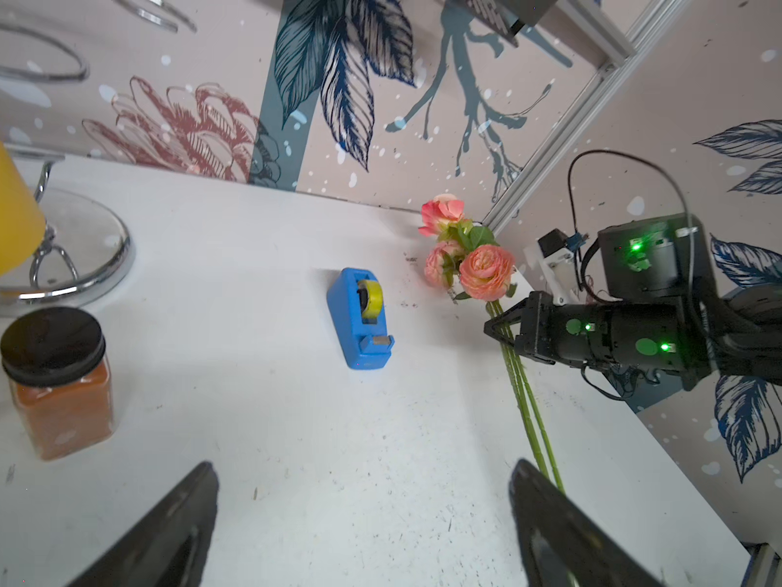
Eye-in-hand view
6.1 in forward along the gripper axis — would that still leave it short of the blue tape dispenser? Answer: Yep.
